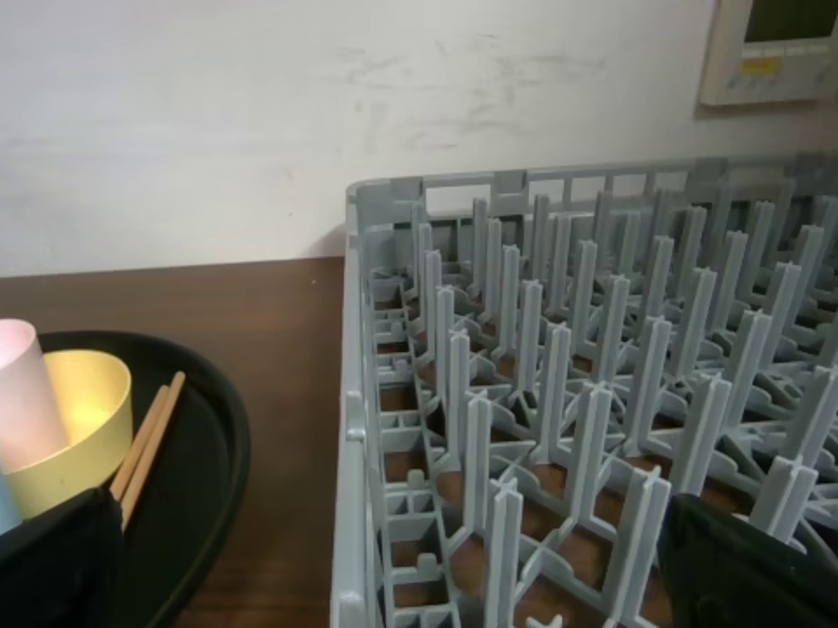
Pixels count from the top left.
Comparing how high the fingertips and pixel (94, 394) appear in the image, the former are lower.
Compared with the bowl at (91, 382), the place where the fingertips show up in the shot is lower.
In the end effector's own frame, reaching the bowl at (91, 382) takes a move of 19.5 centimeters to the left, 12.4 centimeters down and 24.3 centimeters forward.
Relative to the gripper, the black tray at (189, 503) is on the left.
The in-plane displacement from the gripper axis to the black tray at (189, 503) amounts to 11.3 centimeters to the left and 16.0 centimeters down.
